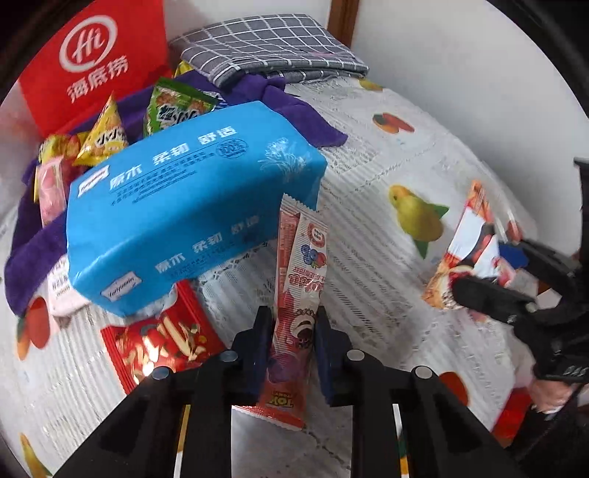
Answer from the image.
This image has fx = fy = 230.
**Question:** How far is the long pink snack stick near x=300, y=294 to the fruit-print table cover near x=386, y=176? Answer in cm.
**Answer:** 15.5

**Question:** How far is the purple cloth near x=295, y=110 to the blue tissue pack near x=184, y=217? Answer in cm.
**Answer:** 14.9

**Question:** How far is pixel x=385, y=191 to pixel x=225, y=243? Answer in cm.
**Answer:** 14.4

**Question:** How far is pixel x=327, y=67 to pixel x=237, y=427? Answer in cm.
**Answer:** 45.6

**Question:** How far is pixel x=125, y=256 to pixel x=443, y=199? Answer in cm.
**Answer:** 26.4

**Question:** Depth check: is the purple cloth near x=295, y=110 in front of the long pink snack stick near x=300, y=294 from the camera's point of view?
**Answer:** No

